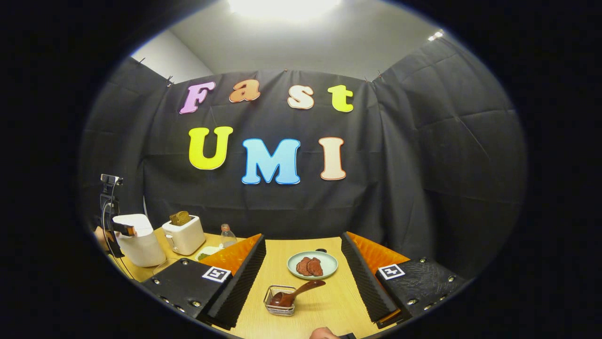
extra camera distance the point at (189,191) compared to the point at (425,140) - 20.5 centimetres
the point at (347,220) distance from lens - 88.7 centimetres
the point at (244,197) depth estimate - 86.2 centimetres
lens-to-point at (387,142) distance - 83.5 centimetres
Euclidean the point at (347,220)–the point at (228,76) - 150.5 centimetres
